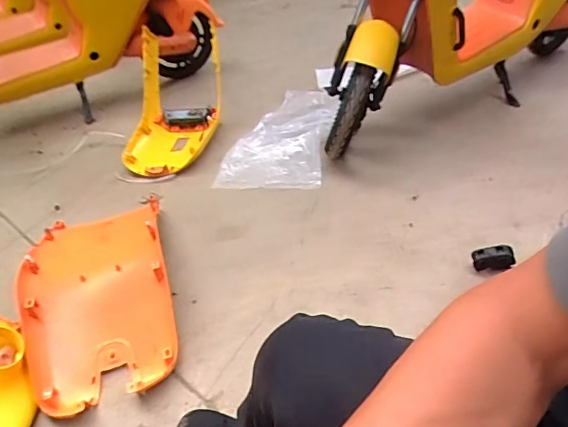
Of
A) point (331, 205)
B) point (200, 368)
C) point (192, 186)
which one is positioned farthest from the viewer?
point (192, 186)

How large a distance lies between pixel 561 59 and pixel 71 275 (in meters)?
2.162

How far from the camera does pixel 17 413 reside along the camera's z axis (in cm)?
82.5

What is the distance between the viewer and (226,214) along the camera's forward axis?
1334mm

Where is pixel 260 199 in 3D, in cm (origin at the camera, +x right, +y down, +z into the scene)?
(-7.1, -4.2, 137.3)

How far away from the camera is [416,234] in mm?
1163

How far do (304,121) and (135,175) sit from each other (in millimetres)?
676

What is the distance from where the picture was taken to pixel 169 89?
98.37 inches

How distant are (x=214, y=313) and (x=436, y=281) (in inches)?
20.29

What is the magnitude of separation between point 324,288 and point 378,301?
4.89 inches

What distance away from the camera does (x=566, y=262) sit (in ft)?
0.827

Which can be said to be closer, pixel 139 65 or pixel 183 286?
pixel 183 286

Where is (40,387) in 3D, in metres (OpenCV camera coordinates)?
(-0.470, 0.335, 0.873)

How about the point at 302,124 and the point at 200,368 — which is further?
the point at 302,124

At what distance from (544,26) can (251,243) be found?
54.83 inches

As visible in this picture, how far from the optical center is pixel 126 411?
87.5cm

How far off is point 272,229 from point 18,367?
2.220 feet

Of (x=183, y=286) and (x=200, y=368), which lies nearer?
(x=200, y=368)

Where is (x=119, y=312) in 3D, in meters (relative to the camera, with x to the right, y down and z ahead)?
(-0.359, 0.216, 0.988)

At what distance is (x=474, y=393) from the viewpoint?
264mm

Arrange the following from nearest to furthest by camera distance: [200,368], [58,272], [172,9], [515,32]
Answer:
[200,368] → [58,272] → [515,32] → [172,9]

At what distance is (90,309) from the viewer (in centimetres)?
99.4

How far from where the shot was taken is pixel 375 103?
1.418 m
